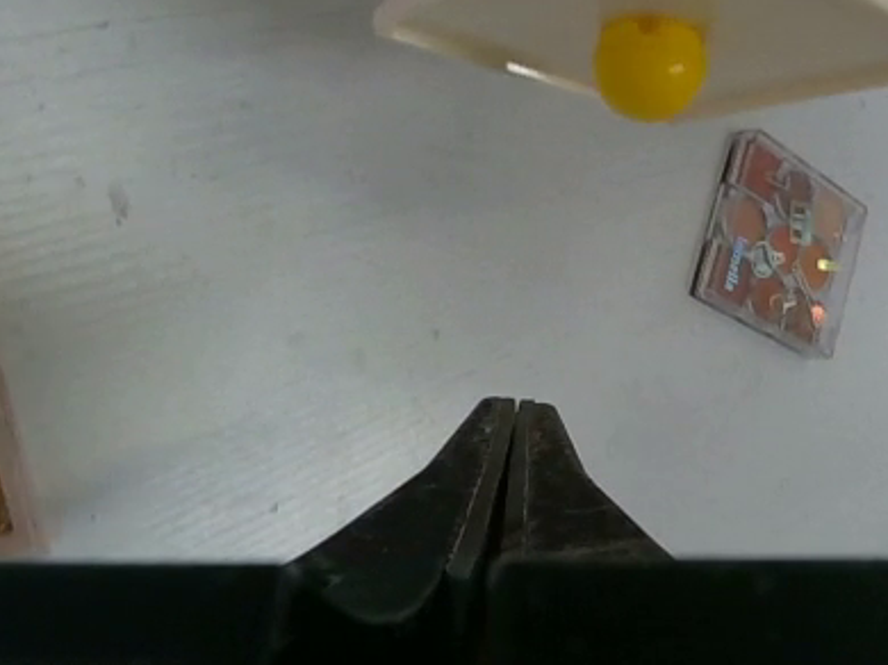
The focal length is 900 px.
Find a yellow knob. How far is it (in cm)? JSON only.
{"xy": [647, 53], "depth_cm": 14.4}
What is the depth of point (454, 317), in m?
0.261
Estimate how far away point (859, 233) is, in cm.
35.9
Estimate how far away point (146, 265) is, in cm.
21.2
